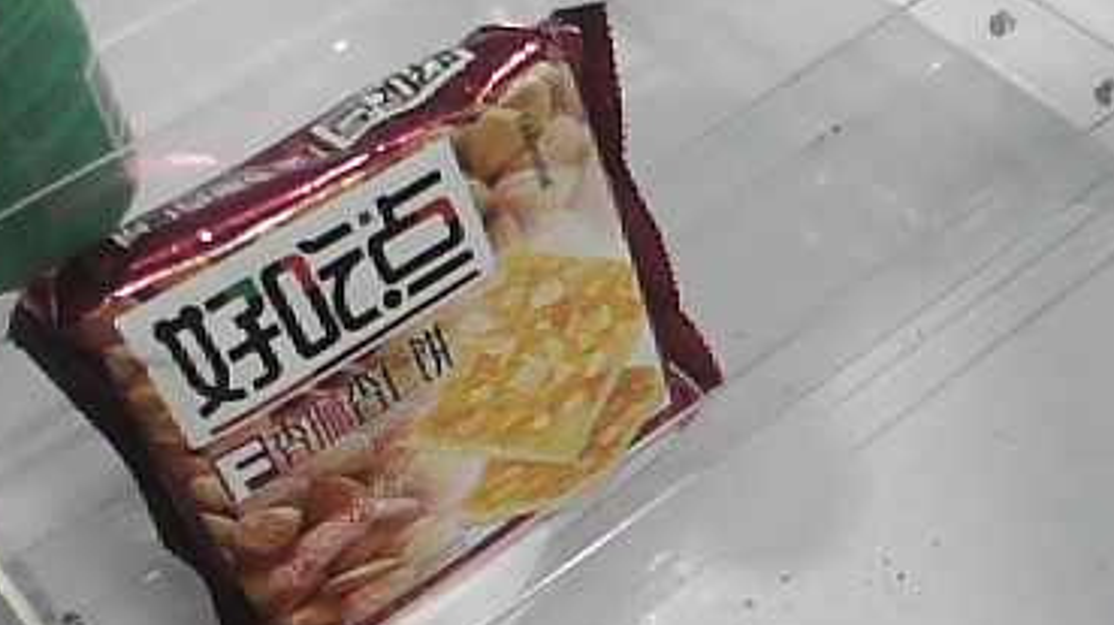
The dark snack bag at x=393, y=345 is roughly 0.134 m across.
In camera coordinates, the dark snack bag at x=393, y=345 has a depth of 0.332 m.
